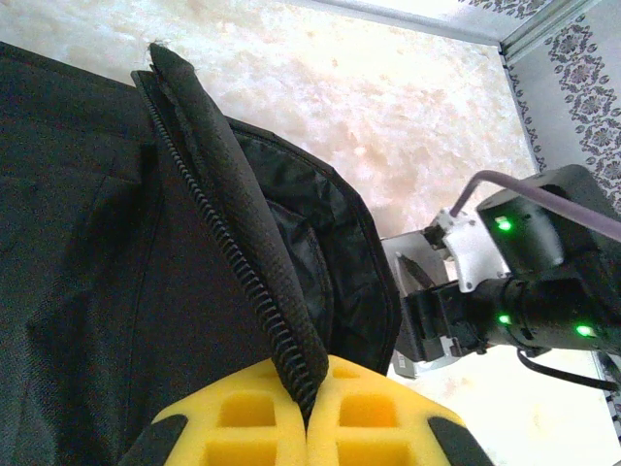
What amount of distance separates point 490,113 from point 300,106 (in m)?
0.36

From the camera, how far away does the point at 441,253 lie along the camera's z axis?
1.186ft

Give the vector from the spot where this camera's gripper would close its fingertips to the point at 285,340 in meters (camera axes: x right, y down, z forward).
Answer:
(-0.004, -0.014, -0.021)

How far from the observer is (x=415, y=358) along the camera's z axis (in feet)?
1.12

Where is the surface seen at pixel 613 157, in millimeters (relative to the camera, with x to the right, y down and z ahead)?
(510, -129, 622)

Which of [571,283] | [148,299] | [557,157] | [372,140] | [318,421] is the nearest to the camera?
[318,421]

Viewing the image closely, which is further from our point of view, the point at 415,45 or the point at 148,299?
the point at 415,45

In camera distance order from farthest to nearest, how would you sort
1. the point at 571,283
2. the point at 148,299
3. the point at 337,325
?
the point at 337,325 > the point at 148,299 > the point at 571,283

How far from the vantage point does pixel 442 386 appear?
18.11 inches

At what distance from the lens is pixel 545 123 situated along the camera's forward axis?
71.5 cm

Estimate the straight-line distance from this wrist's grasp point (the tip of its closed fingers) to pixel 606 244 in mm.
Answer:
221

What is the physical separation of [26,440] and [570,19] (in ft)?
3.03

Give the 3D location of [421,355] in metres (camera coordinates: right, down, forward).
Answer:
(0.106, 0.108, 0.344)

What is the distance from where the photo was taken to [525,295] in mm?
280

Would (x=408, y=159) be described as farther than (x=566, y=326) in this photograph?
Yes

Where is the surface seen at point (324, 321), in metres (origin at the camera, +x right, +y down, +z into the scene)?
(0.019, 0.081, 0.362)

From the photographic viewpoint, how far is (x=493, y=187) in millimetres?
592

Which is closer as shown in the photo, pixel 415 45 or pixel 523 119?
pixel 415 45

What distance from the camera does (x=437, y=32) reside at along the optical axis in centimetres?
63.9

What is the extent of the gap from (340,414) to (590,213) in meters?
0.21

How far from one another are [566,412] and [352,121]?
508 mm

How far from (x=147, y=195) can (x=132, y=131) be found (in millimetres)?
59

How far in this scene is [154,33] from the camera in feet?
1.37

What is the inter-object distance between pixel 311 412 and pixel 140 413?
0.27 metres

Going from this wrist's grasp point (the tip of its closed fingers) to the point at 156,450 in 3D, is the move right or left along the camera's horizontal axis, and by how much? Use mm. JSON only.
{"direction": "left", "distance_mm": 22}

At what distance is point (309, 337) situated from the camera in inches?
2.93

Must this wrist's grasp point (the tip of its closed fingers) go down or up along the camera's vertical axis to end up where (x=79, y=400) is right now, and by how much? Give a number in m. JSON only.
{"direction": "down", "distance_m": 0.085}
